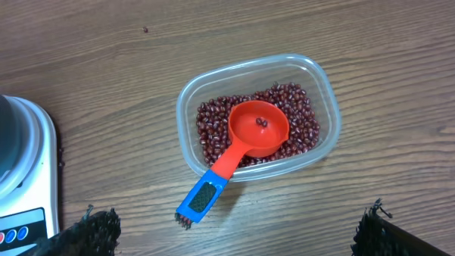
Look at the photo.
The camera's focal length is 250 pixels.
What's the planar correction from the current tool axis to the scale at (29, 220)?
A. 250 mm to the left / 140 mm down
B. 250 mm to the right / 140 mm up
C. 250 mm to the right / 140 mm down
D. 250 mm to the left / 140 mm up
A
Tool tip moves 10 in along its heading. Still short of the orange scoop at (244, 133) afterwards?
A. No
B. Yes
A
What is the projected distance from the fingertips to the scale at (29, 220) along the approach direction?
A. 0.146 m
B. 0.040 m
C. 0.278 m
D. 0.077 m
A
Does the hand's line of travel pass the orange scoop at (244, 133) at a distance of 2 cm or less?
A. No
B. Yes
A
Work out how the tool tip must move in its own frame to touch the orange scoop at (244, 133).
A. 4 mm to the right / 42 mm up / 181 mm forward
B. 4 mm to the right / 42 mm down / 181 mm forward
B
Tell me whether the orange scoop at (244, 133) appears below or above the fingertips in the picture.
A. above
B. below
A
